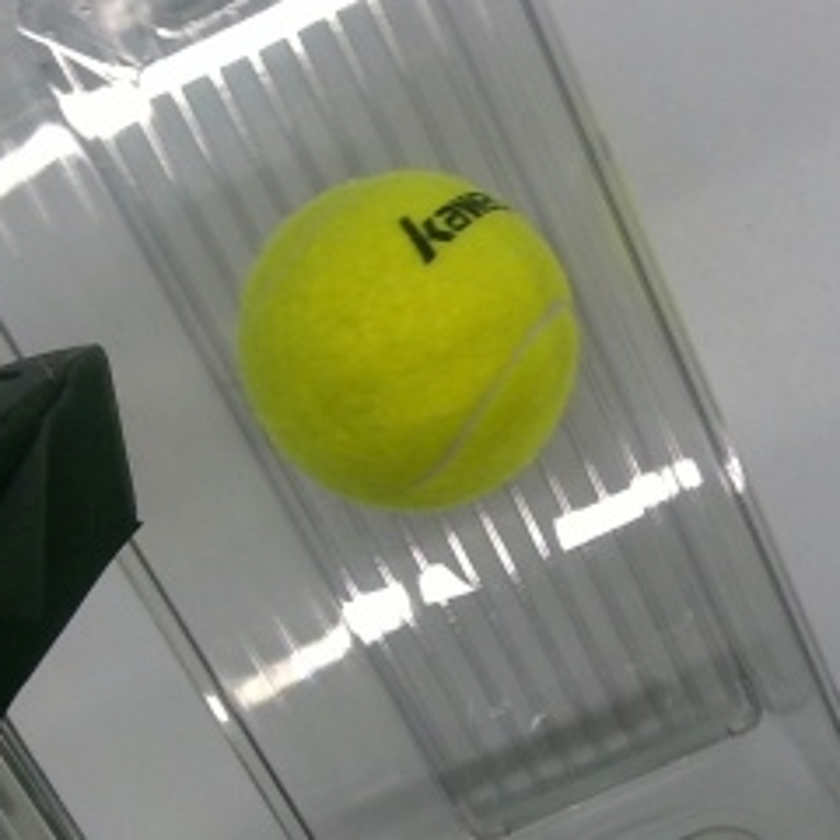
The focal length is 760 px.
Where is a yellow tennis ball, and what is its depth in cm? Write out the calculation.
Position in the image: (411, 337)
Opposite edges: (287, 219), (530, 462)
Apparent span = √((530 - 287)² + (462 - 219)²) = 344 px
Actual span ≈ 6.6 cm
Depth = focal length × actual span / apparent span = 760 × 6.6 / 344 = 14.6 cm
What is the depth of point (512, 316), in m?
0.138
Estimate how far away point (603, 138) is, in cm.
18.2
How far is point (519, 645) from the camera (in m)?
0.208
